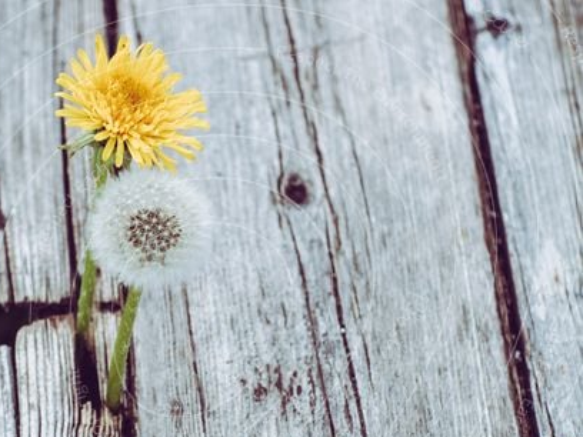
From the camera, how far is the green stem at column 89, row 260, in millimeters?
472 millimeters
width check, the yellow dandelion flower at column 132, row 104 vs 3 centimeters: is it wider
yes
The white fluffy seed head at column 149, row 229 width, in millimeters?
34 millimeters
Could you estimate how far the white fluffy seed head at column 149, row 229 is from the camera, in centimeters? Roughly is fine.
45 centimeters
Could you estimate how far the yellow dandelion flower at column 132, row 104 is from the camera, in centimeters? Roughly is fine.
45 centimeters
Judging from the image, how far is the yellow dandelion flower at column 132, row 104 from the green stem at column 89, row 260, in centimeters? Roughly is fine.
5 centimeters
